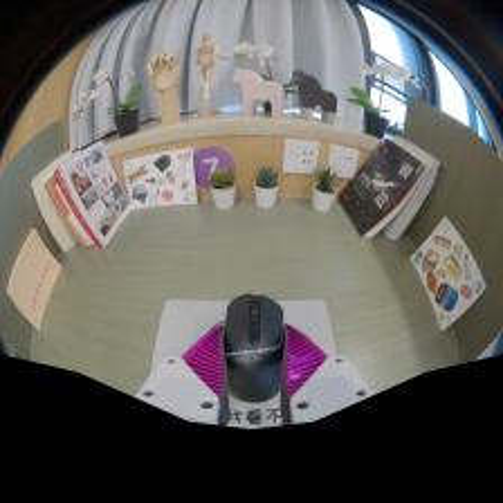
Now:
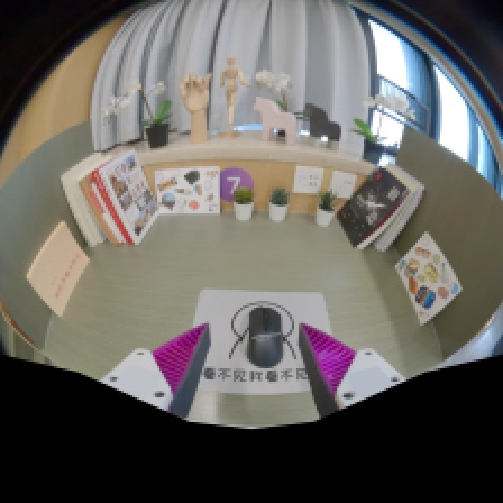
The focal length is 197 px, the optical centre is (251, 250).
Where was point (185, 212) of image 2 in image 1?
[158, 204]
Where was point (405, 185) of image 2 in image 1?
[419, 160]
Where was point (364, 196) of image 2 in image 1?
[370, 174]
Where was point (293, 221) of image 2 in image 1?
[285, 206]
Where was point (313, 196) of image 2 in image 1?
[308, 176]
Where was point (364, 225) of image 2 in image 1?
[373, 209]
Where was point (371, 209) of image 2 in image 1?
[380, 190]
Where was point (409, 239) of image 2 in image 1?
[425, 225]
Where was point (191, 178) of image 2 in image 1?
[162, 164]
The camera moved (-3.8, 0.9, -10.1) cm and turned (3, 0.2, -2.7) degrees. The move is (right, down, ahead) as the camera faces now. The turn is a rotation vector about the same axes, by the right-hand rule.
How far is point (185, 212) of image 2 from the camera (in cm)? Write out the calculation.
Match in image 1: (158, 204)
Lens distortion: too large to triangulate
Depth by eye ≈ 59.2 cm
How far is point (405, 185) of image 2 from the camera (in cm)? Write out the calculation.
Match in image 1: (419, 160)
Lens distortion: too large to triangulate
Depth by eye ≈ 37.3 cm
